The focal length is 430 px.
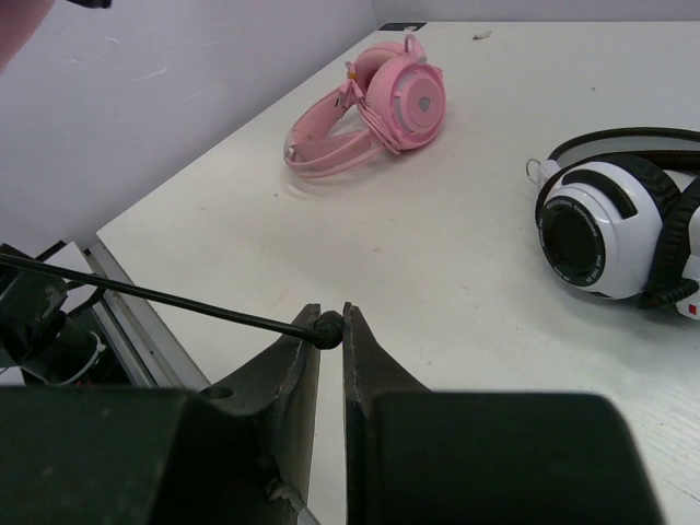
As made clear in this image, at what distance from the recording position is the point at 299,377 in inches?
3.74

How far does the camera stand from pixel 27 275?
1.243 feet

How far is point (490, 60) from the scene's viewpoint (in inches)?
24.80

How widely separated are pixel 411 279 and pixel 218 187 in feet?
1.234

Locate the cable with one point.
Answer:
(164, 298)

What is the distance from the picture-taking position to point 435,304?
1.208ft

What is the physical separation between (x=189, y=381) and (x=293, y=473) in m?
0.351

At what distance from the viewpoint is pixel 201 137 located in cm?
75.7

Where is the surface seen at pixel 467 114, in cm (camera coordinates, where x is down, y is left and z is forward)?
(-20.0, -15.1, 55.1)

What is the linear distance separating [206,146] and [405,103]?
435 mm

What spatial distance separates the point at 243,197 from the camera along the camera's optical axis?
1.955ft

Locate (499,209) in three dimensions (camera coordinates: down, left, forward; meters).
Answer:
(-0.058, -0.146, 0.420)

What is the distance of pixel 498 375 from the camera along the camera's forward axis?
30.8 centimetres

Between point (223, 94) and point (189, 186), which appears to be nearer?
point (189, 186)

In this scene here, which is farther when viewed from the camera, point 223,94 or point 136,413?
point 223,94

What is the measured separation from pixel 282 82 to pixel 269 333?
23.06 inches

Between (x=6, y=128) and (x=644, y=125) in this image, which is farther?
(x=6, y=128)

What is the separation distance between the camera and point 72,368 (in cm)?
43.0
